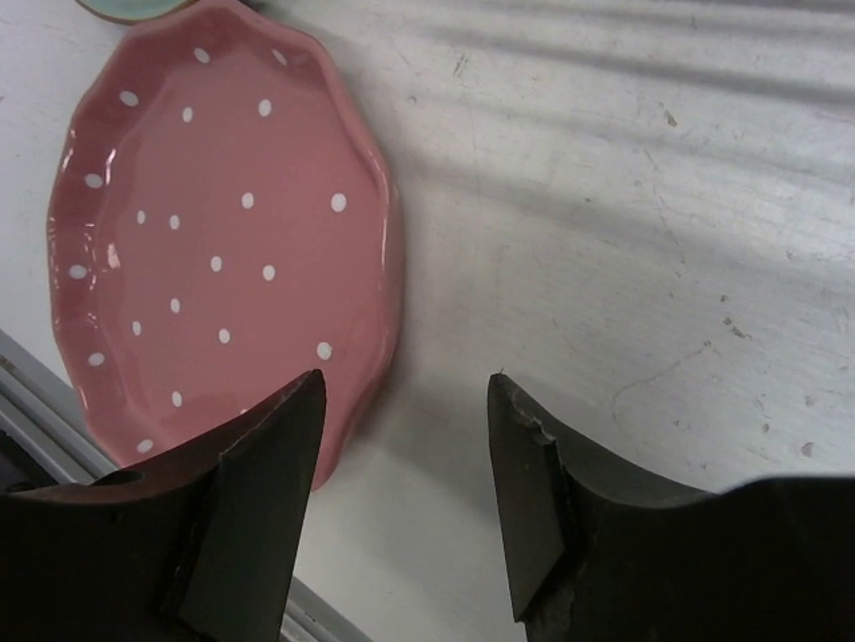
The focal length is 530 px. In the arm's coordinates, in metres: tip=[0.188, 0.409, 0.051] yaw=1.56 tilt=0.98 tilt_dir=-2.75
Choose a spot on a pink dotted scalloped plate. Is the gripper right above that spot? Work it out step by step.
Pink dotted scalloped plate: pixel (227, 244)
Spot straight below the gripper: (452, 378)
Offset right in the image ≈ -0.095 m
Offset up in the image ≈ 0.049 m
Image right, in the arm's axes = (cos(yaw), sin(yaw)) = (cos(1.56), sin(1.56)) = (0.011, 1.000)
Image up, in the arm's axes = (-sin(yaw), cos(yaw)) = (-1.000, 0.011)
Move = offset right · image right + offset up · image up = -0.095 · (0.011, 1.000) + 0.049 · (-1.000, 0.011) = (-0.050, -0.094) m
Goal = tip + move = (0.188, 0.409) + (-0.050, -0.094) = (0.138, 0.315) m
Distance to move = √((-0.050)² + (-0.094)²) = 0.106 m
Lined up (within 0.02 m)? 0.106 ≥ 0.02, so no
